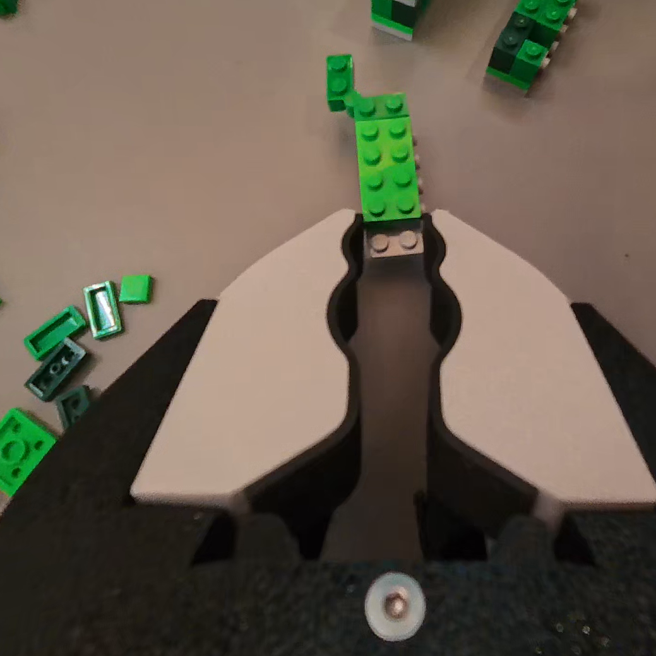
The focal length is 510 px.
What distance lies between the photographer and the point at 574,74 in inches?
6.22

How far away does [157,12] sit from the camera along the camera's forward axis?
0.582 feet

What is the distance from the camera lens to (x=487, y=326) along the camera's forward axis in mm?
87

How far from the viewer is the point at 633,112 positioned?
154 mm

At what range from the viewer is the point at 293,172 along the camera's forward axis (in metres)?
0.163

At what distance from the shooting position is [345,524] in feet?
0.476

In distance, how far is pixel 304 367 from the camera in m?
0.084

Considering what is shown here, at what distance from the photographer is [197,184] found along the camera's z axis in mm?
165

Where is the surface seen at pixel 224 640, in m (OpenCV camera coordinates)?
(-0.009, 0.028, 0.054)

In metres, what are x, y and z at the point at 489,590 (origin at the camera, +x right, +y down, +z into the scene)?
(0.017, 0.025, 0.054)

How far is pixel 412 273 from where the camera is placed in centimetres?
15.3
